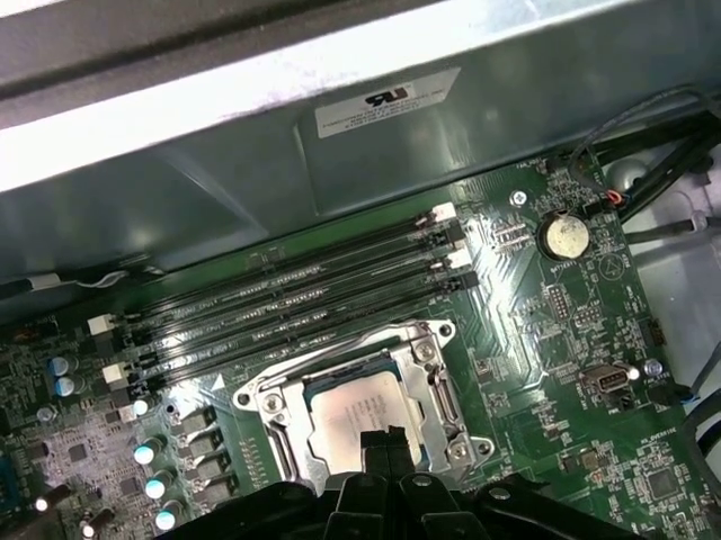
### If you stretched a string from the spot at (436, 415) straight to the spot at (421, 317), how long would it be?
roughly 4.3 centimeters

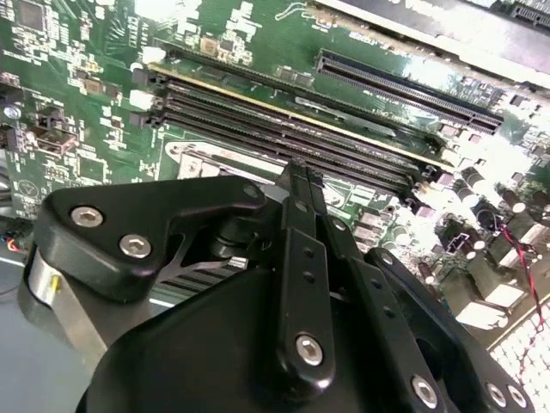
### If you stretched a string from the spot at (181, 251) straight to the spot at (53, 232), how long would it be?
roughly 3.5 centimeters

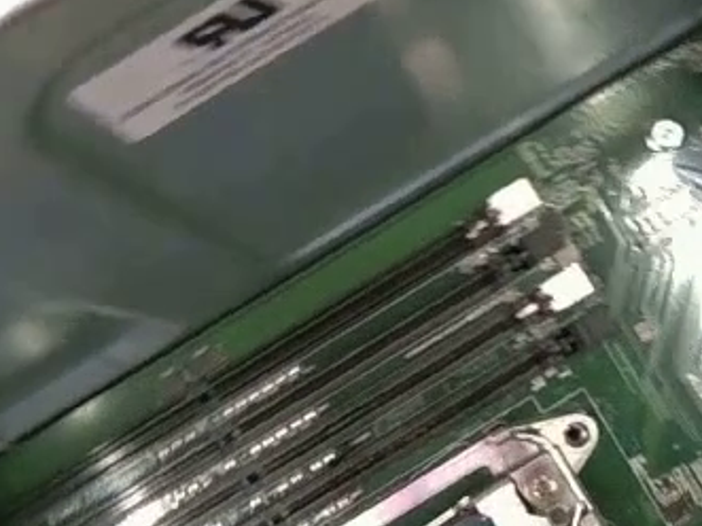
### If you stretched a string from the spot at (677, 228) straight to the spot at (143, 215), how long would it be?
roughly 12.3 centimeters

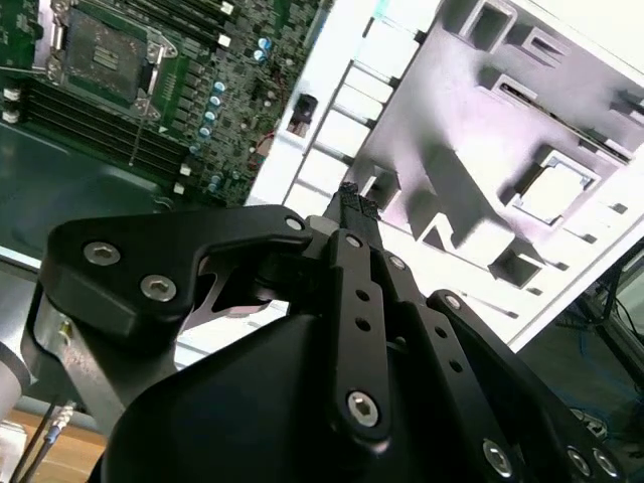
### If you stretched a string from the spot at (40, 440) straight to the spot at (368, 355), how long would it be?
roughly 59.7 centimeters

